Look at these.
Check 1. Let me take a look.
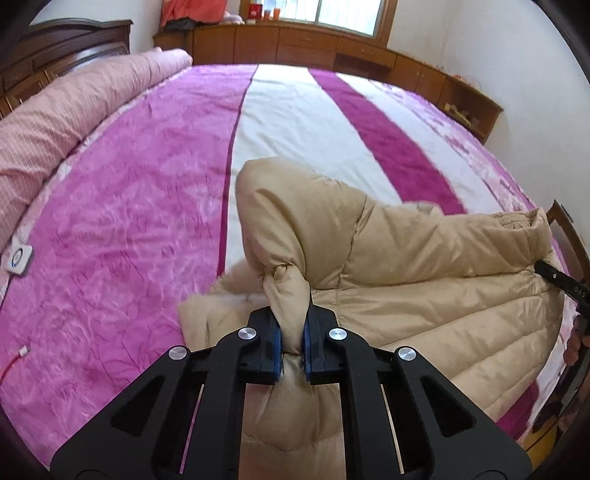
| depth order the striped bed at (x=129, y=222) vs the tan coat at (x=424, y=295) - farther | The striped bed |
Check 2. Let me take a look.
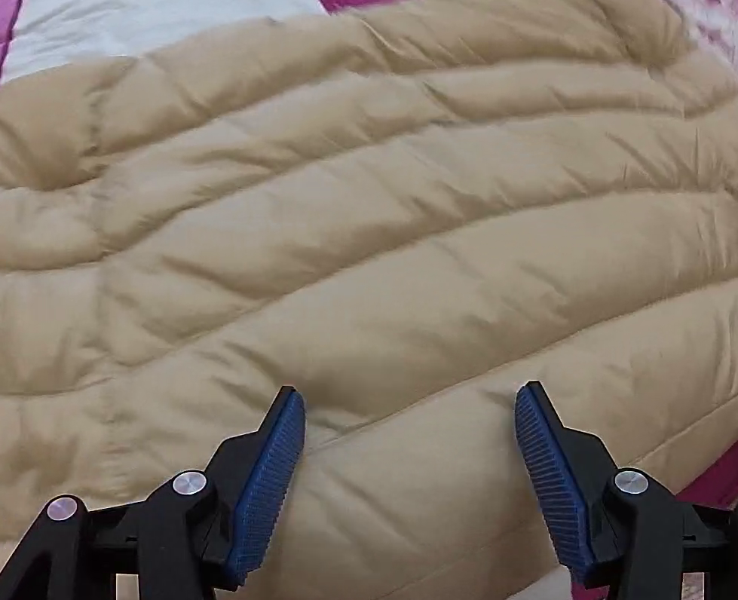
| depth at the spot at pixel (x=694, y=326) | 14.0 centimetres |
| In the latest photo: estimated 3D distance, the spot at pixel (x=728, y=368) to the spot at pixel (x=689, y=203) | 7.5 centimetres |
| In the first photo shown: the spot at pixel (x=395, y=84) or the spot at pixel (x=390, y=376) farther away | The spot at pixel (x=395, y=84) |
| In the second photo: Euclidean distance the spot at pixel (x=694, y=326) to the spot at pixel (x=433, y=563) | 12.5 centimetres |
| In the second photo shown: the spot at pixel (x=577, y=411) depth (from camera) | 12.5 centimetres |
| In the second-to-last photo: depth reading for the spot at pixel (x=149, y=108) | 50.4 centimetres |
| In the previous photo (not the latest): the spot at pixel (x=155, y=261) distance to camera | 22.6 centimetres |
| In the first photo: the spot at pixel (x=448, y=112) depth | 151.4 centimetres |
